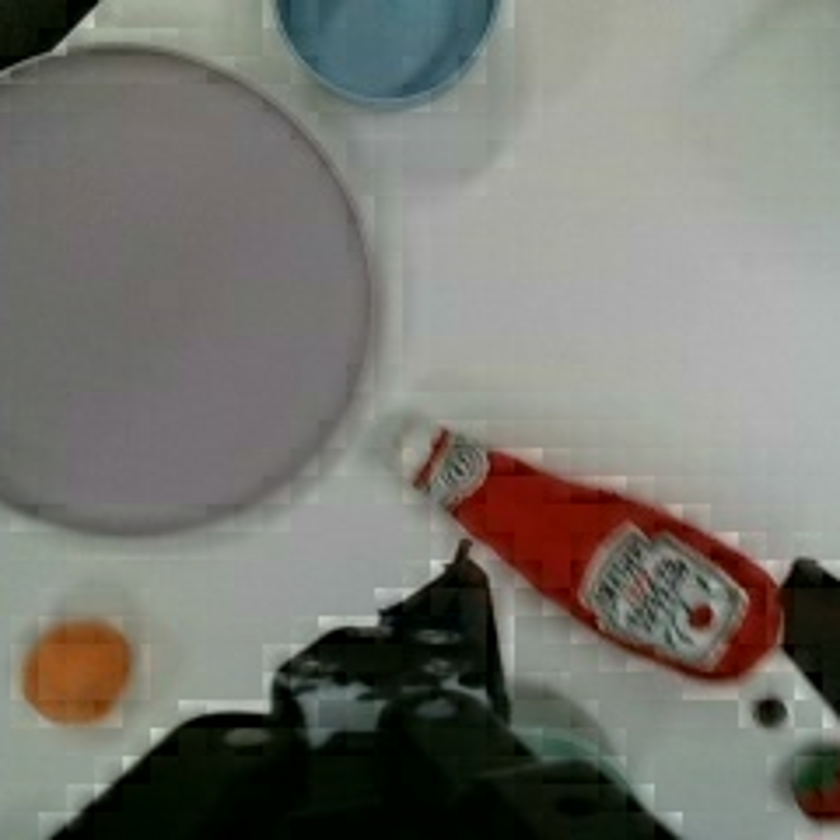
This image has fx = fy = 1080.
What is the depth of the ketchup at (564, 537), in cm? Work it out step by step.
Real span ≈ 19.8 cm
Edge pixels: (403, 451), (771, 647)
Span in the image = sqrt((771 - 403)^2 + (647 - 451)^2) = 417 px
Depth = focal length * real span / span in the image = 1080 * 19.8 / 417 = 51.3 cm
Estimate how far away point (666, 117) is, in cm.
57.0
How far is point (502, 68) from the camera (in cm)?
56.8
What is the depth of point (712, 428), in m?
0.564
